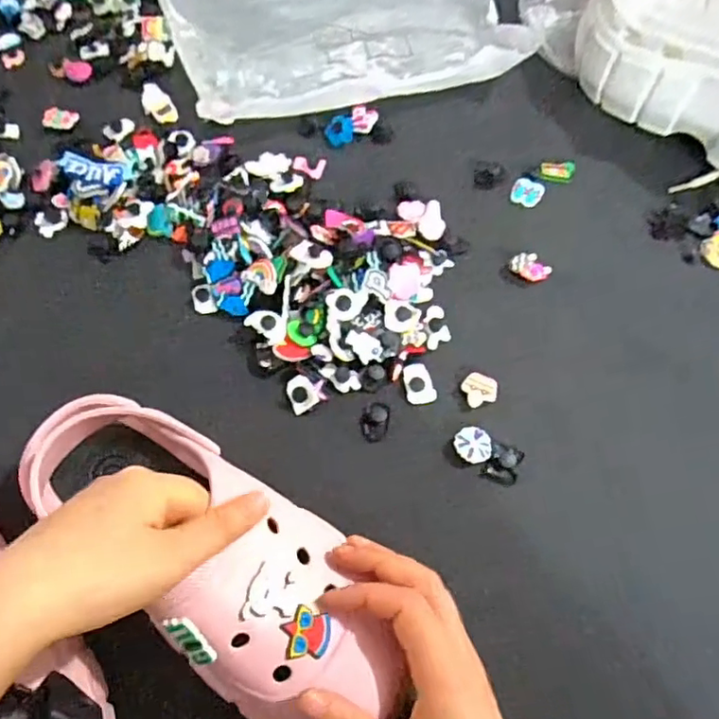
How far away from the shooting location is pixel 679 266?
55.1cm

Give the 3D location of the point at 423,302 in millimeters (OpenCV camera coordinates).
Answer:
(43, -37, 481)

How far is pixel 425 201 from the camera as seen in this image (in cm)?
53.9

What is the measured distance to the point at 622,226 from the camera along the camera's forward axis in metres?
0.561

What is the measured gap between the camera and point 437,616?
0.274m

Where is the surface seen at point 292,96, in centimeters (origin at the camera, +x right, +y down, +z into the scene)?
(-6.4, -21.3, 55.1)

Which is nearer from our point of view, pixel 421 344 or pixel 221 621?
pixel 221 621

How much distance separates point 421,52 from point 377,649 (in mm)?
509

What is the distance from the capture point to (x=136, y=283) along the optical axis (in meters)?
0.473

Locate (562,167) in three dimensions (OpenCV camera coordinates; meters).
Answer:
(0.164, -0.151, 0.573)

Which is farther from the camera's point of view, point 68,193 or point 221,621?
point 68,193

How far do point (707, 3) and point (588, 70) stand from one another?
3.75 inches

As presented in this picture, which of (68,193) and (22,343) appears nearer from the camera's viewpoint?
(22,343)

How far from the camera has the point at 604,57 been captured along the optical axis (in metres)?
0.604

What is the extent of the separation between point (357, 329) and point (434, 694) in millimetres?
261

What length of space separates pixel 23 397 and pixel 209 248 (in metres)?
0.182

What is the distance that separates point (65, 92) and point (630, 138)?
50.9 cm

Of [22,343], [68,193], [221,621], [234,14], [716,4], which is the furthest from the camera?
[234,14]

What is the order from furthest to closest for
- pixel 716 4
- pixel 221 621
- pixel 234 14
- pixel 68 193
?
pixel 234 14 > pixel 716 4 > pixel 68 193 > pixel 221 621

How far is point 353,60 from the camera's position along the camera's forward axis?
56.5cm

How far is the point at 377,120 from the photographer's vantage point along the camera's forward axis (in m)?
0.579

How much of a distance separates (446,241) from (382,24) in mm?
245

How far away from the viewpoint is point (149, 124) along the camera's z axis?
554mm
